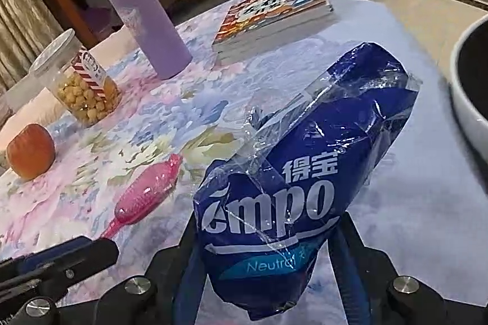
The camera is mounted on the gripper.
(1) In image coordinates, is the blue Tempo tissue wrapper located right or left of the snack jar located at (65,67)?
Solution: right
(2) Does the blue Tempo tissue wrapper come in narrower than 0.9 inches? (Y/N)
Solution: N
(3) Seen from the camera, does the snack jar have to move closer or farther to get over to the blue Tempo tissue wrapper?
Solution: closer
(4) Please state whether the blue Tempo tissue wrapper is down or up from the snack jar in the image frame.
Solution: down
